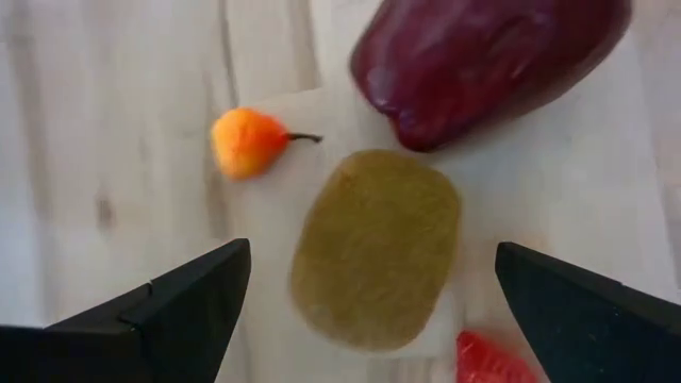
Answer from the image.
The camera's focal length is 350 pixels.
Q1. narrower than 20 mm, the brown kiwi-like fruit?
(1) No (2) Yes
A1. (1)

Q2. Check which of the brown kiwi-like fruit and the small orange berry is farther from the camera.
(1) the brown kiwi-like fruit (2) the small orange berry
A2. (2)

